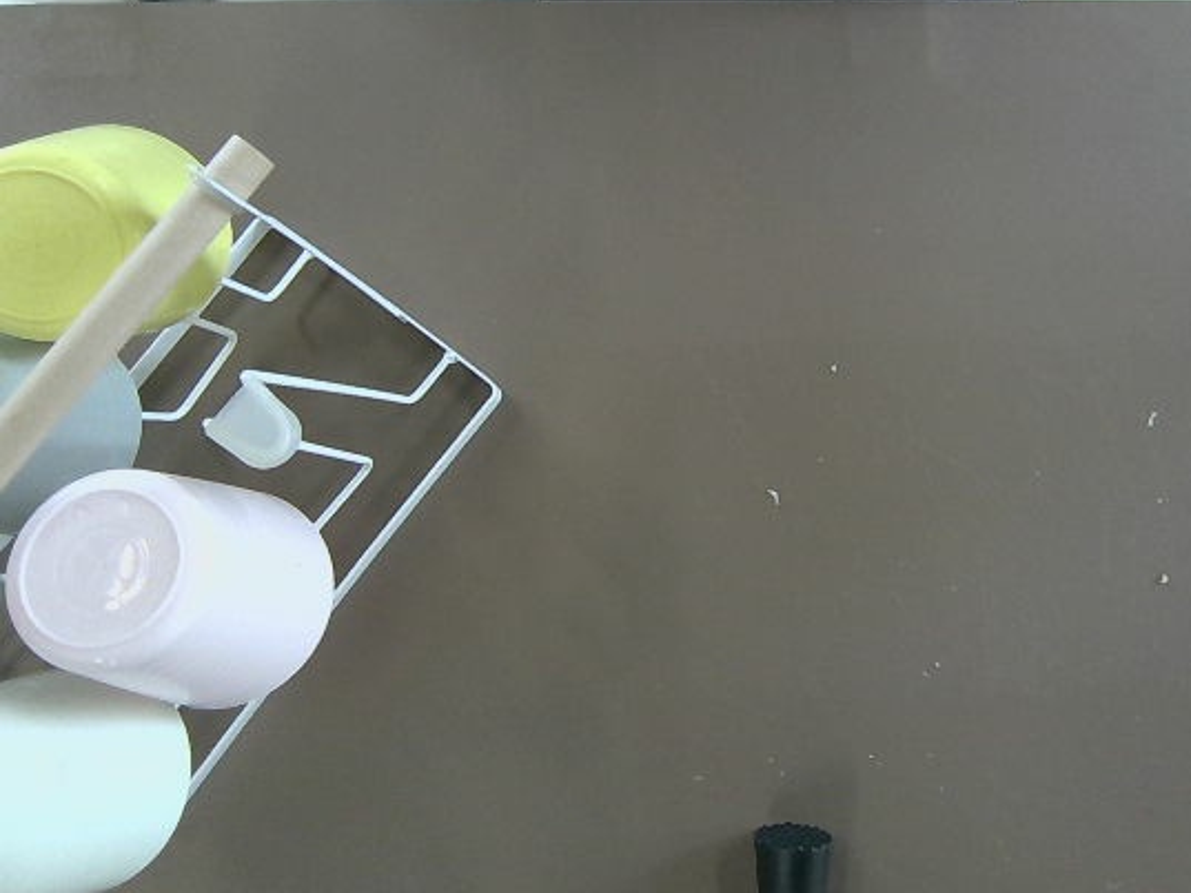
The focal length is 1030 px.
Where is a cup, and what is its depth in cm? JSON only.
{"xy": [169, 588], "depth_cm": 28.3}
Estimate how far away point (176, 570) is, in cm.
28.4
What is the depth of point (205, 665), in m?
0.30
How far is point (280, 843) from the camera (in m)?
0.42
